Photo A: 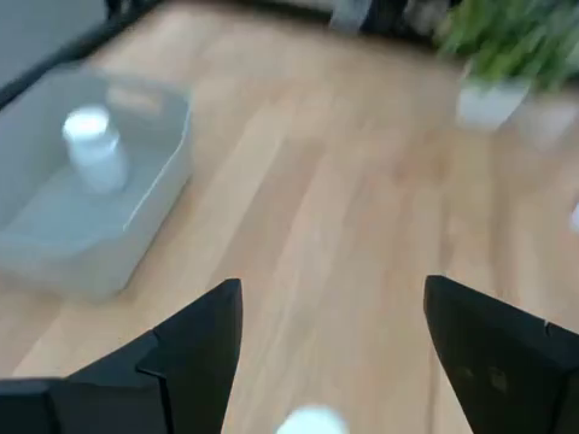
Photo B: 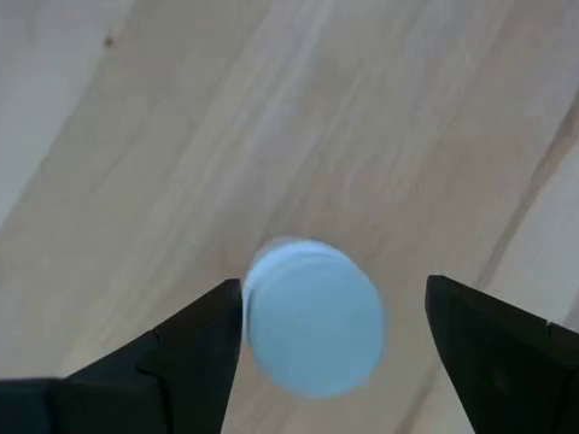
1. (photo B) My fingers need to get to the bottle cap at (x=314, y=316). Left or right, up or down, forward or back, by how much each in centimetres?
Move the gripper 0.5 centimeters to the left, 0.0 centimeters down and 1.3 centimeters back.
